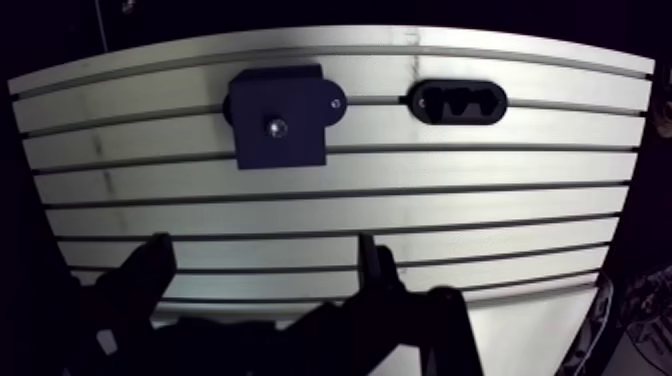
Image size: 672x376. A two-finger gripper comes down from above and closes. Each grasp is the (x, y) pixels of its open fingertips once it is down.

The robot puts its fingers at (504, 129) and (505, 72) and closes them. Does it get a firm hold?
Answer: No

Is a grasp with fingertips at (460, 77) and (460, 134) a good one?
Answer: Yes

